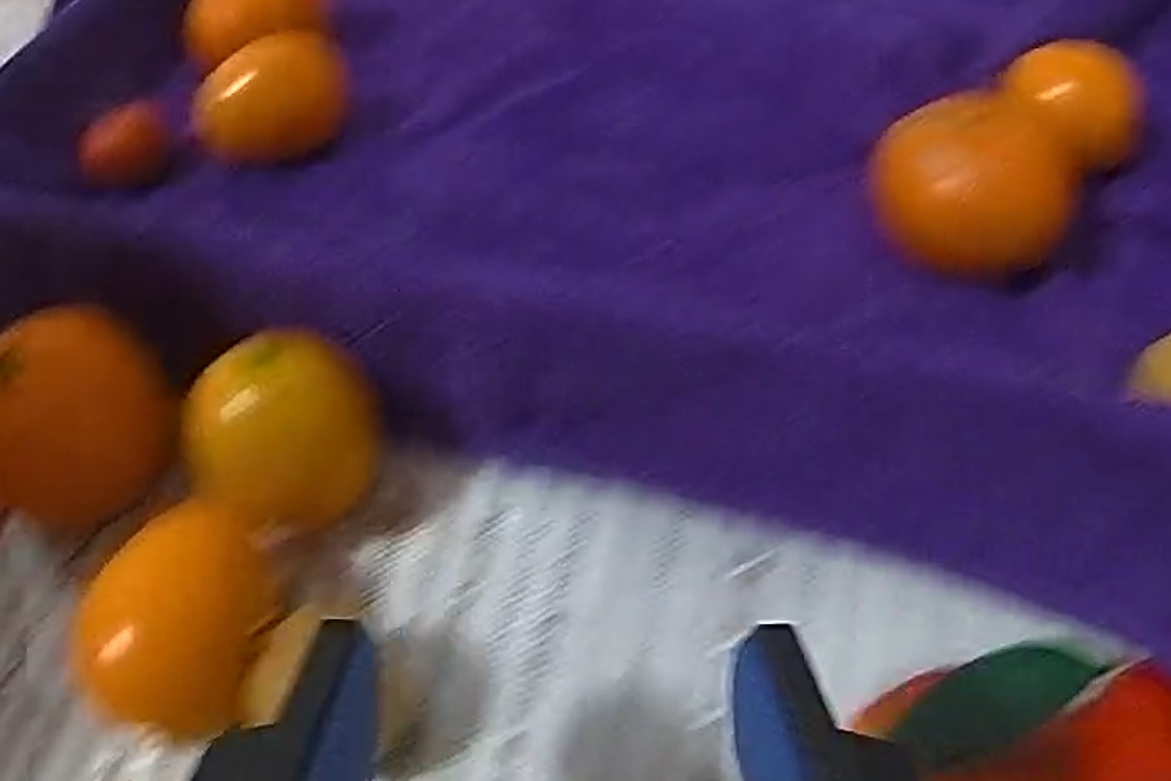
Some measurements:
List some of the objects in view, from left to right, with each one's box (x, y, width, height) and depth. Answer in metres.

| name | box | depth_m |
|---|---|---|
| orange fruit | [70, 501, 210, 238] | 0.142 |
| orange fruit | [77, 100, 96, 89] | 0.240 |
| orange fruit | [182, 330, 198, 199] | 0.162 |
| orange fruit | [192, 30, 157, 134] | 0.233 |
| orange fruit | [869, 93, 209, 184] | 0.183 |
| orange fruit | [999, 40, 145, 134] | 0.201 |

